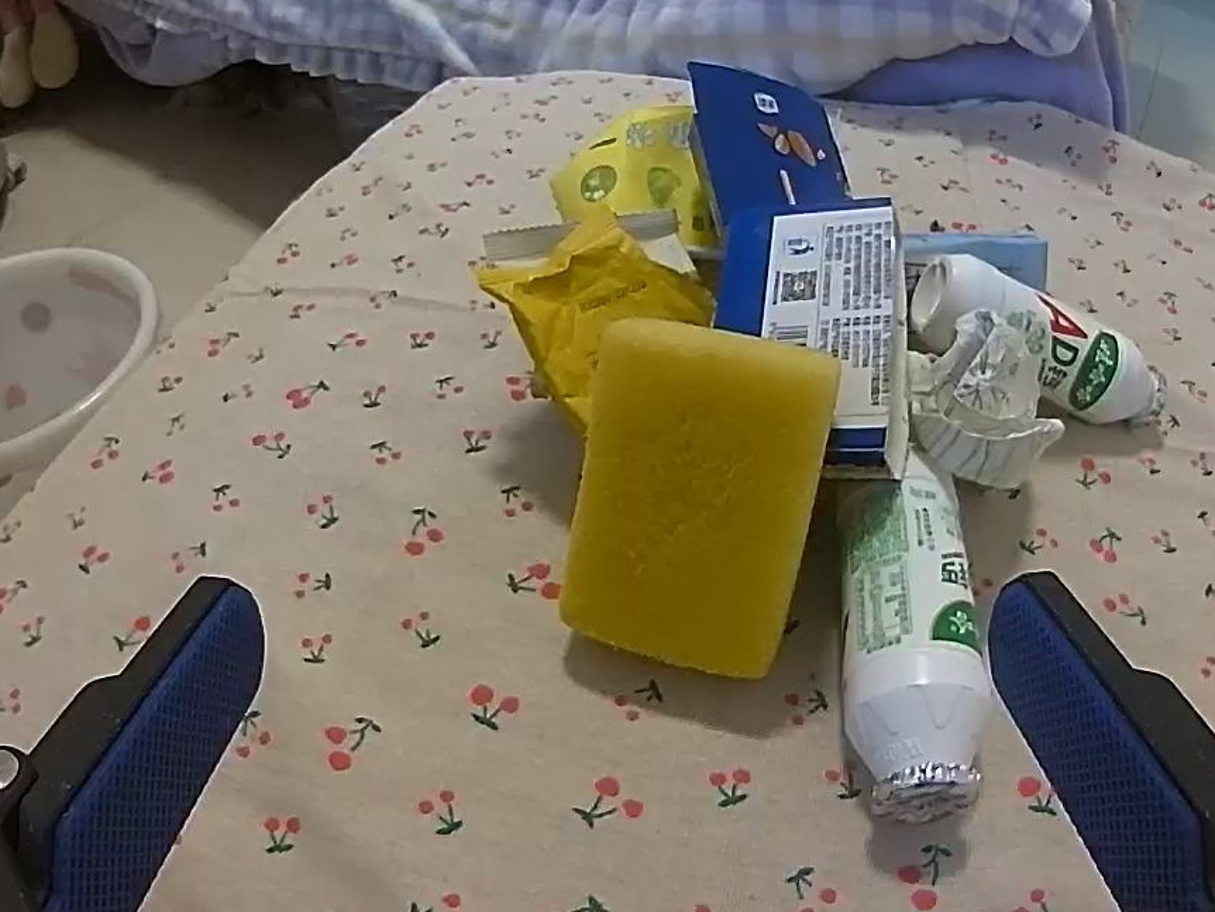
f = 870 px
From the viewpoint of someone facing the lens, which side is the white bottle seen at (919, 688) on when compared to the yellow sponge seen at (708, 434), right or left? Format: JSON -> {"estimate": "left"}
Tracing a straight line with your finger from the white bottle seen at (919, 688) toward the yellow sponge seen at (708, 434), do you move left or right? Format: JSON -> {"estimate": "left"}
